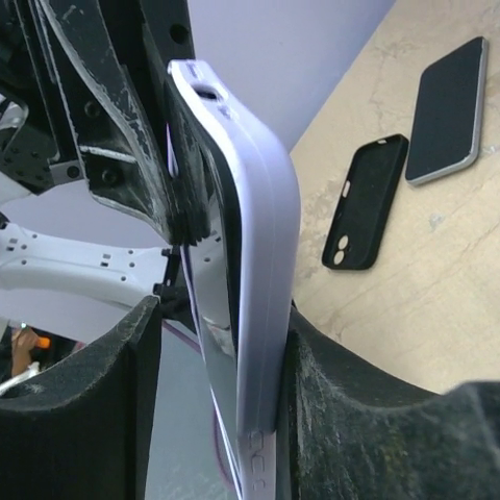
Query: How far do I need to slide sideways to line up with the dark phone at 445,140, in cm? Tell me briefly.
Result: About 20.7 centimetres to the right.
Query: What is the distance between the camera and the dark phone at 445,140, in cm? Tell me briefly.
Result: About 40.8 centimetres from the camera.
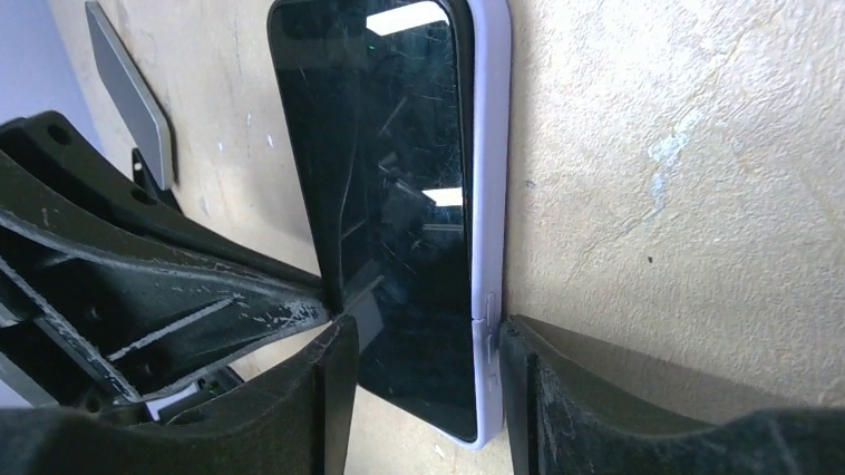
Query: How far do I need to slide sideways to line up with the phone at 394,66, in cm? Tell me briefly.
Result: About 0.8 centimetres to the left.
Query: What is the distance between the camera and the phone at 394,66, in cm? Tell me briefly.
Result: About 12.3 centimetres from the camera.
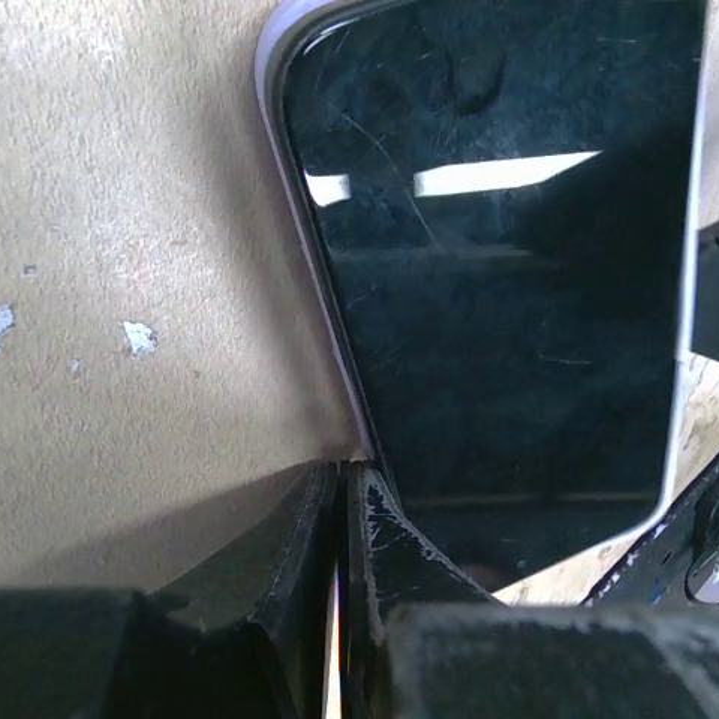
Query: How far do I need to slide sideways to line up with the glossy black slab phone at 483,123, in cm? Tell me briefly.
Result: About 2.6 centimetres to the right.
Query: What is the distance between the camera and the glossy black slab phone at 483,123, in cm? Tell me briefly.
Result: About 11.0 centimetres from the camera.
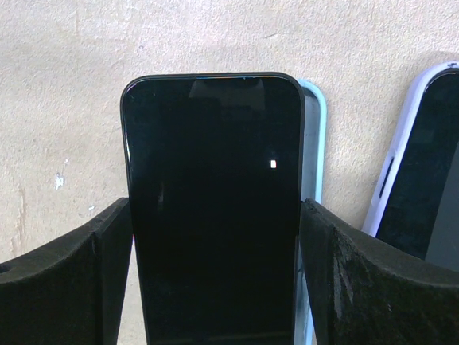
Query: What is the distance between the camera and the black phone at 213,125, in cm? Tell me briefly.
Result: About 14.0 centimetres from the camera.
